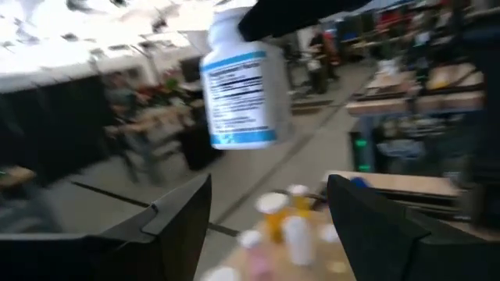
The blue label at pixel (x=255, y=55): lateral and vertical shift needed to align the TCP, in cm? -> left 0.8, up 5.3
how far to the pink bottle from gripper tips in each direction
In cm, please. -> left 1.1, down 17.8, forward 17.6
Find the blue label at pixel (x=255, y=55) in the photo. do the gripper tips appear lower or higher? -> lower
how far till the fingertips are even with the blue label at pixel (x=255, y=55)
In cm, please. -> 6.3
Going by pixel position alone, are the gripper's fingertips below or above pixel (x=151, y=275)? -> above
